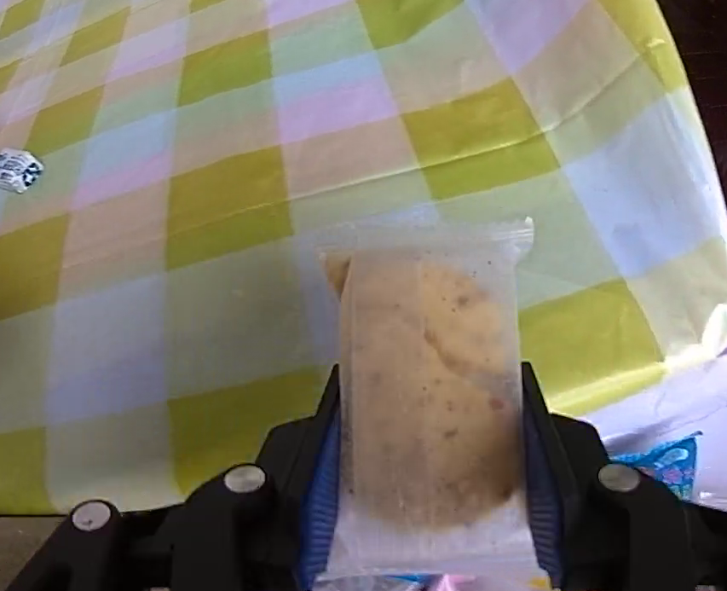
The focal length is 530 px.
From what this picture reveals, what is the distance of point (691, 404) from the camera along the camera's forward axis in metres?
0.23

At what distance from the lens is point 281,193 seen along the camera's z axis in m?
0.22

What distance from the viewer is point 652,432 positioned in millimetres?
253

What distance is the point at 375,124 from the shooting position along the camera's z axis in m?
0.23

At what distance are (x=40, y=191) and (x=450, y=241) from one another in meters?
0.24

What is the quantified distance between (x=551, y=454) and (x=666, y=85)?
0.529 ft

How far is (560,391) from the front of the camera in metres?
0.16

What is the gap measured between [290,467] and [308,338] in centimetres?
9.8

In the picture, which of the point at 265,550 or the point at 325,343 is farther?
the point at 325,343

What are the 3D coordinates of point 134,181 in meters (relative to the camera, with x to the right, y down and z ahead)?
(-0.114, -0.053, 0.238)

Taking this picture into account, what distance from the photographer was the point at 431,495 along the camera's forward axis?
3.70 inches

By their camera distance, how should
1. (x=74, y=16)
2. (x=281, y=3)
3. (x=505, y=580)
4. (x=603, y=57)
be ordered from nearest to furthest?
(x=603, y=57) < (x=505, y=580) < (x=281, y=3) < (x=74, y=16)

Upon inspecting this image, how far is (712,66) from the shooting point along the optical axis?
1148mm

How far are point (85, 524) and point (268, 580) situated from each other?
0.03 metres

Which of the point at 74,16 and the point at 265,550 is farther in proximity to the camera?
the point at 74,16

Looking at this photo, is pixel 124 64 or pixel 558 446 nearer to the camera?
pixel 558 446

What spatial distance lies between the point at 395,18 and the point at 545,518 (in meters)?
0.27

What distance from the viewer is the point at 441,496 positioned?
0.09 metres

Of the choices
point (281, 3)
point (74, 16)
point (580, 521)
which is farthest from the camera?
point (74, 16)

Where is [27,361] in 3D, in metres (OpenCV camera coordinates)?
(-0.145, 0.031, 0.192)

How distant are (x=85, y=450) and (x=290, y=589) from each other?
0.452 feet

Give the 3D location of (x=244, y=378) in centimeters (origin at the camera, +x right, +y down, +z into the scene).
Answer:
(-4.1, 2.9, 17.6)

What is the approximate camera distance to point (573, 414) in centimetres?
16.3
